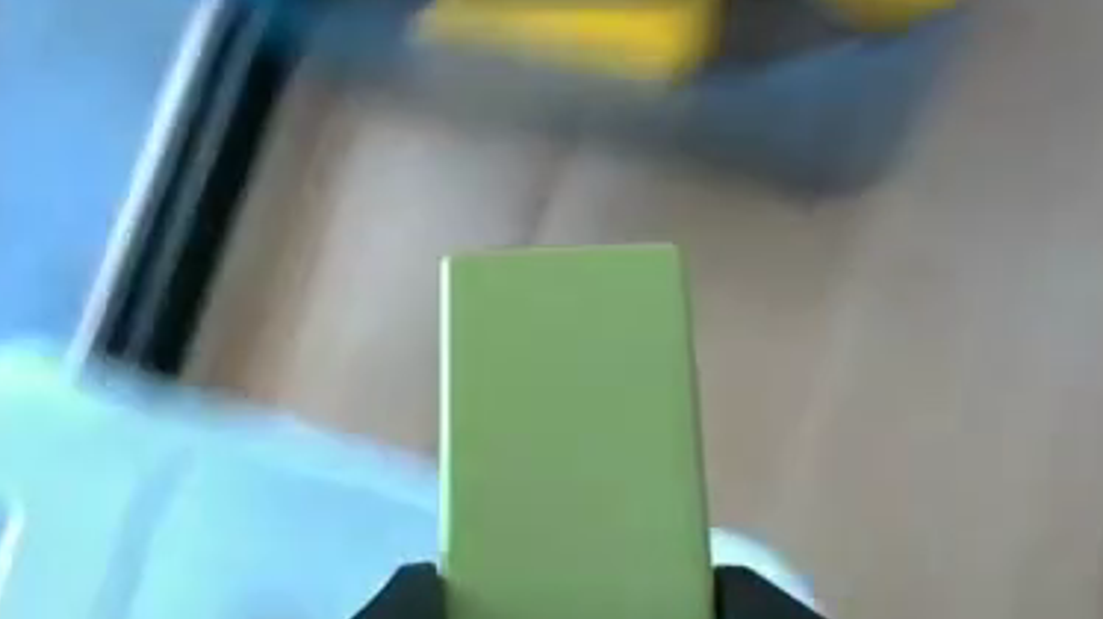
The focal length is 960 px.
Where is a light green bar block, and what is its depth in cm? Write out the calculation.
Location: (579, 573)
Endpoints: (445, 517), (704, 512)
Span in pixels = sqrt((704 - 445)^2 + (517 - 512)^2) = 259 px
Physical span ≈ 2.8 cm
Depth = focal length * physical span / span in pixels = 960 * 2.8 / 259 = 10.4 cm
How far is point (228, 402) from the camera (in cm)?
28.3
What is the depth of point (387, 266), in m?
0.273
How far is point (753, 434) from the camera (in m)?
0.233
